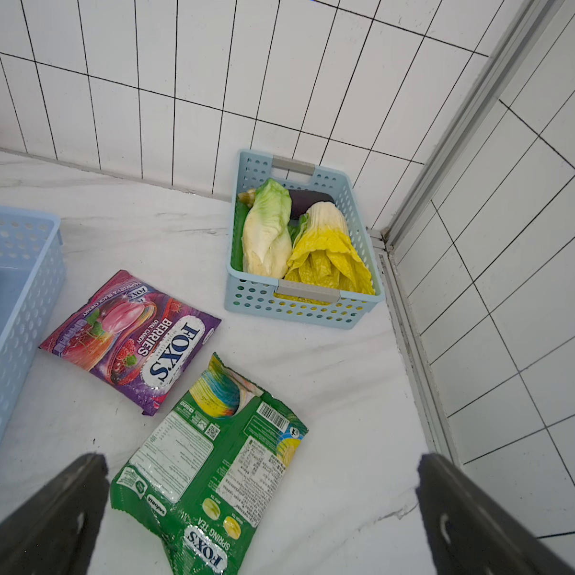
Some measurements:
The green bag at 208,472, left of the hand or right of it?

My answer: left.

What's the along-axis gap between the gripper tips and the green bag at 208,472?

About 0.140 metres.

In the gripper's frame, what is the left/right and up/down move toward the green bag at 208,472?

Shift 0.053 metres left and 0.199 metres down.

